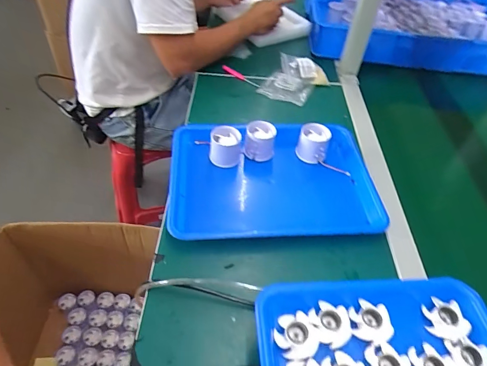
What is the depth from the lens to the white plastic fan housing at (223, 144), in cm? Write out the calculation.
Edge pixels: (225, 125), (225, 168)
Actual span parallel to the image plane ≈ 7.6 cm
Span in the image = 168 - 125 = 43 px
Focal length ≈ 340 px
Depth = focal length * actual span / span in the image = 340 * 7.6 / 43 = 60.1 cm
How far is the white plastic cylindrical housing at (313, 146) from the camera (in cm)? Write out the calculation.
Edge pixels: (318, 123), (306, 163)
Actual span parallel to the image plane ≈ 7.7 cm
Span in the image = sqrt((318 - 306)^2 + (163 - 123)^2) = 42 px
Depth = focal length * actual span / span in the image = 340 * 7.7 / 42 = 62.3 cm
